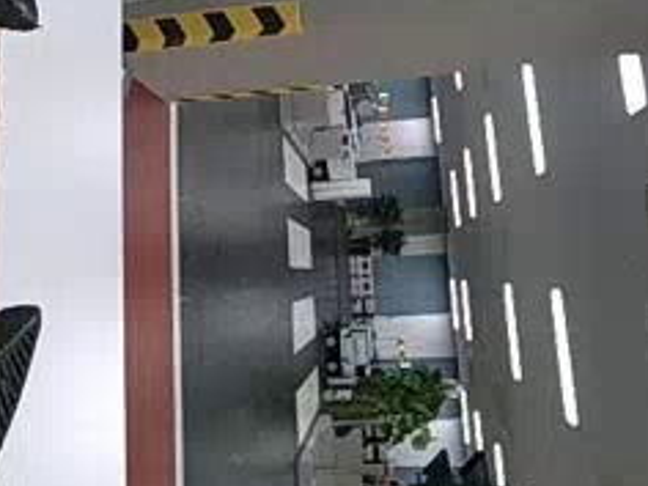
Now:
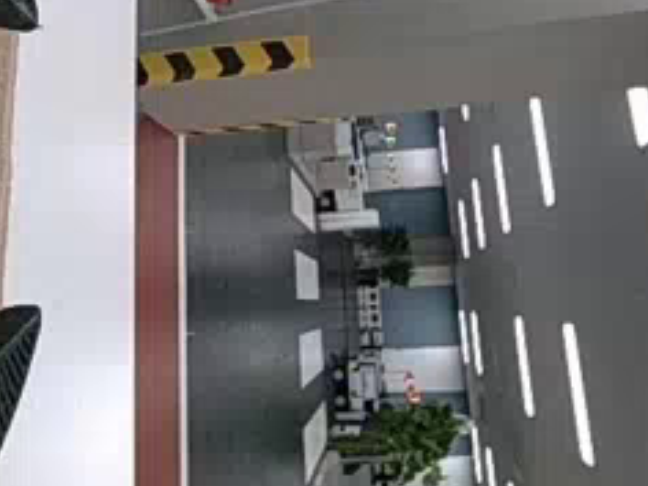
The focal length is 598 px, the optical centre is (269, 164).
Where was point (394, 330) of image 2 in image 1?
[385, 298]
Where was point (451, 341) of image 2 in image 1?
[442, 308]
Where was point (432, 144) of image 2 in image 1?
[425, 113]
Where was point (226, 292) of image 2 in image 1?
[218, 260]
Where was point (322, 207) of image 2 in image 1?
[315, 176]
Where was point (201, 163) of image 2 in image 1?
[193, 131]
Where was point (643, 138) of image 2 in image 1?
[633, 106]
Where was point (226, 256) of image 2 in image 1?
[218, 224]
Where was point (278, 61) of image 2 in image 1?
[270, 27]
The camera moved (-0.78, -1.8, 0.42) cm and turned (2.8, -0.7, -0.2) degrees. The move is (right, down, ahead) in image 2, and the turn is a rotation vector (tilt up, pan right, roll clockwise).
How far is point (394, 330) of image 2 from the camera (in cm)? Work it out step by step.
Same point in image 1: (385, 298)
Lens distortion: small
Without the rotation = (385, 298) rotated by (-2.8, 0.7, 0.2) degrees = (394, 330)
Disparity in x = 394 − 394 = 0 px, too small to triangulate
Depth by eye ≈ 1278.2 cm
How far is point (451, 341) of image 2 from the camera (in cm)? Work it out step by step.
Same point in image 1: (442, 308)
Lens distortion: small
Without the rotation = (442, 308) rotated by (-2.8, 0.7, 0.2) degrees = (452, 341)
Disparity in x = 452 − 451 = 1 px, too small to triangulate
Depth by eye ≈ 1256.1 cm
